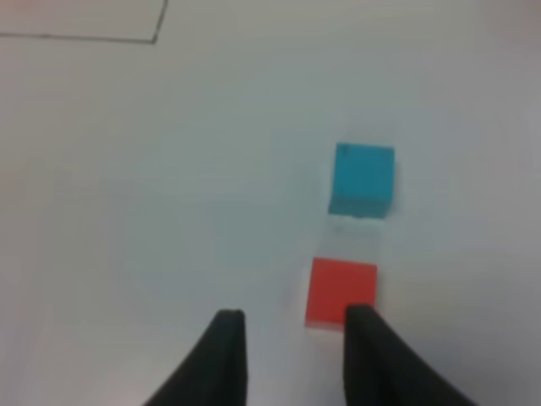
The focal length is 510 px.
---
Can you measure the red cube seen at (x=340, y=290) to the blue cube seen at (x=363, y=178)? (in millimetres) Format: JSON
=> {"answer_mm": 77}
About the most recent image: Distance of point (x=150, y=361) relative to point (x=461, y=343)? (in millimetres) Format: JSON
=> {"answer_mm": 198}
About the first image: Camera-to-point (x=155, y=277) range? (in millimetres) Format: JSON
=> {"answer_mm": 349}
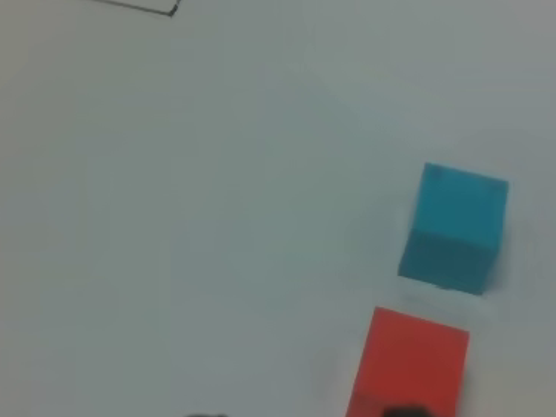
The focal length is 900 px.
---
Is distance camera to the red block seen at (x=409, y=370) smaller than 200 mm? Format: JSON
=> {"answer": false}
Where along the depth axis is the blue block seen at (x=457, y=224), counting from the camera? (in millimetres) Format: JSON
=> {"answer_mm": 403}
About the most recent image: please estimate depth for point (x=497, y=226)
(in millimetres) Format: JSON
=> {"answer_mm": 404}
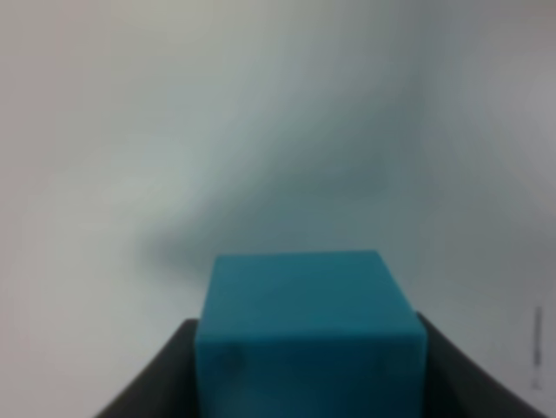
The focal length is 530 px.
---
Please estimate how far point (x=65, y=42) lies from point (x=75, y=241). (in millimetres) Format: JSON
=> {"answer_mm": 62}
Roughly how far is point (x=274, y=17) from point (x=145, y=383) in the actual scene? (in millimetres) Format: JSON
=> {"answer_mm": 112}
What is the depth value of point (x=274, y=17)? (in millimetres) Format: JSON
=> {"answer_mm": 163}
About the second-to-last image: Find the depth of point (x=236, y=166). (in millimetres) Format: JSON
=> {"answer_mm": 467}
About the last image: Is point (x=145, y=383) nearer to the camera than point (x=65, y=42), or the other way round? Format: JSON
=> {"answer": "point (x=145, y=383)"}
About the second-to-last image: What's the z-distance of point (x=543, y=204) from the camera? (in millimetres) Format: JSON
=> {"answer_mm": 468}
